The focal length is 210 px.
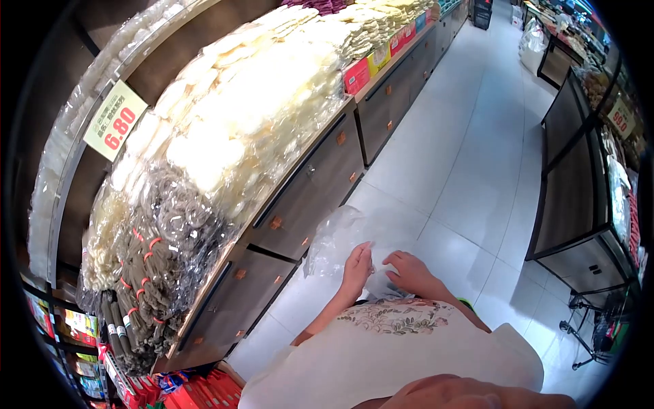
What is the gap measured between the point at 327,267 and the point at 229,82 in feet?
2.711

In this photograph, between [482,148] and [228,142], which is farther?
[482,148]

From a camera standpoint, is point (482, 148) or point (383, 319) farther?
point (482, 148)

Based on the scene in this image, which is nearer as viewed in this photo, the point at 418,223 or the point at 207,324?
the point at 207,324

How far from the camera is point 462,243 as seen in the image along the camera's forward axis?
3.949 feet

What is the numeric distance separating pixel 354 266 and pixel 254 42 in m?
0.989

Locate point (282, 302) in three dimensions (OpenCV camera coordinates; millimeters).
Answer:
(-341, 683, 1243)

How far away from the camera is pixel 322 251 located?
0.553 m

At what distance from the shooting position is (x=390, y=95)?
1.209 m

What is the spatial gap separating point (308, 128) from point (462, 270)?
48.94 inches

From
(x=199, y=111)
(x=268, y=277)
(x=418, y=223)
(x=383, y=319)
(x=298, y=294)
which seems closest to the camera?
(x=383, y=319)

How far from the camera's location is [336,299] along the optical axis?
387 mm

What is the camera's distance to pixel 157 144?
593 mm

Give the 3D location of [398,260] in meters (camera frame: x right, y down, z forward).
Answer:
(0.140, 0.132, 0.426)

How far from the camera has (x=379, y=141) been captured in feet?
4.623

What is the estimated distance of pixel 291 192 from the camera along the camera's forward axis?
2.848ft

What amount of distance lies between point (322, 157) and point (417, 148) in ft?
3.029

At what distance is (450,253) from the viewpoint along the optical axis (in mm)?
1197

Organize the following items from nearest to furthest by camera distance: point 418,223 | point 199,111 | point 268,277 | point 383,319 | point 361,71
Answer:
point 383,319 → point 199,111 → point 361,71 → point 268,277 → point 418,223

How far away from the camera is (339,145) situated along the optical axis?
1014mm

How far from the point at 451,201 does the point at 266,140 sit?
1.269 m

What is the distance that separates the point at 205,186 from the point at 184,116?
0.343 metres

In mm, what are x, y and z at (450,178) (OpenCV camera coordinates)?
(865, -153, 1386)
